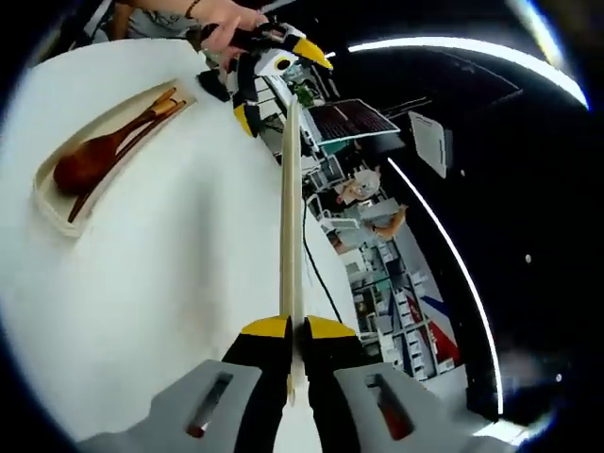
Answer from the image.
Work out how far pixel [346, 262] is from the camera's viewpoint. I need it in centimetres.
329.1

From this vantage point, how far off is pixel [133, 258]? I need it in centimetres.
10.2

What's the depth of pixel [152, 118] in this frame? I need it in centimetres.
13.6

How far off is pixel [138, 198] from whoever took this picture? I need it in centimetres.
11.9

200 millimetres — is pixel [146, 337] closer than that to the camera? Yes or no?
Yes.

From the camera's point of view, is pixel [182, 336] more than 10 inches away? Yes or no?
No.

